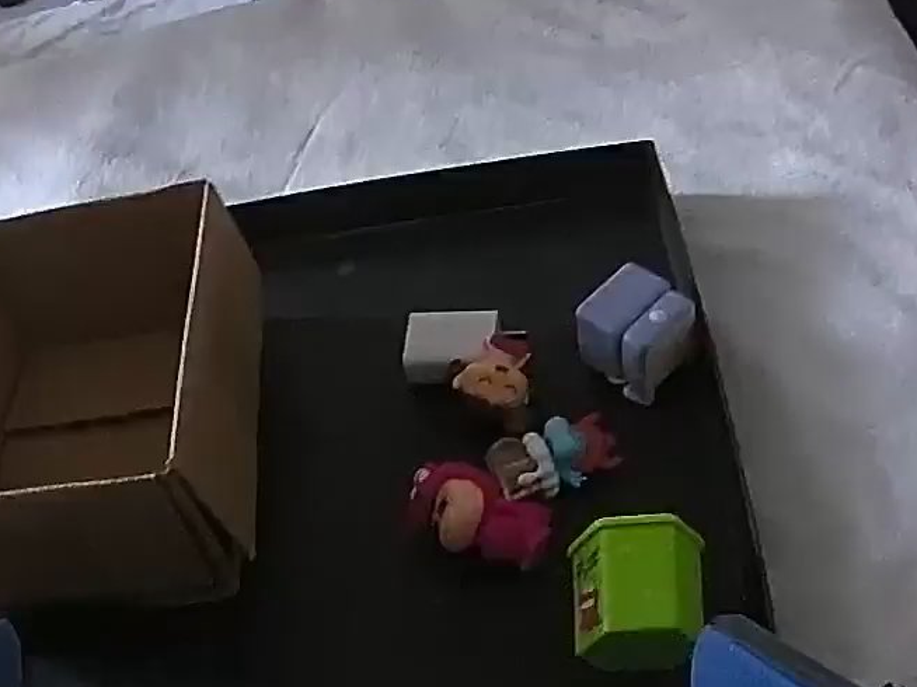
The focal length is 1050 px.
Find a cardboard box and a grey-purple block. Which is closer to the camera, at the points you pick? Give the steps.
Cardboard box: pixel (70, 435), depth ≈ 57.2 cm
Grey-purple block: pixel (600, 321), depth ≈ 49.8 cm
Compare the depths: 49.8 < 57.2
Closer: grey-purple block
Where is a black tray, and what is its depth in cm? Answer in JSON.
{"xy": [359, 649], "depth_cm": 45.4}
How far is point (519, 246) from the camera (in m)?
0.608
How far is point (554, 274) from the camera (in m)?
0.586
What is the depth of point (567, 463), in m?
0.480
